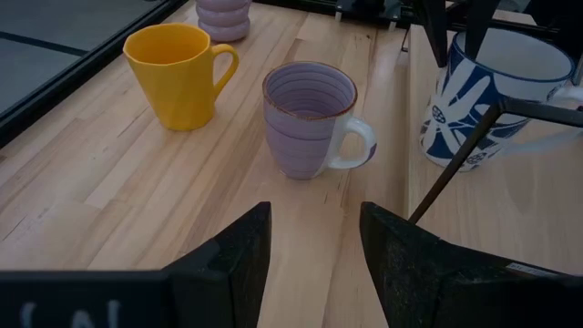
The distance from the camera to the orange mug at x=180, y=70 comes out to 0.295m.
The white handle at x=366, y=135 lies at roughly 0.261m from the camera.
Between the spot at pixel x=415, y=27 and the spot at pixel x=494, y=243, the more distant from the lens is the spot at pixel x=415, y=27.
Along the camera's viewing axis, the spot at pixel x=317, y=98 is 0.307m out.
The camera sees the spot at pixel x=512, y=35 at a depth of 0.242m.
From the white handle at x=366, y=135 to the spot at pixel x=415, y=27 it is 0.356m.
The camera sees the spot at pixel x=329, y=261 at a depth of 0.273m.
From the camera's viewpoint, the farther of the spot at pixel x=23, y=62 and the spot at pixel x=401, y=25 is the spot at pixel x=23, y=62.
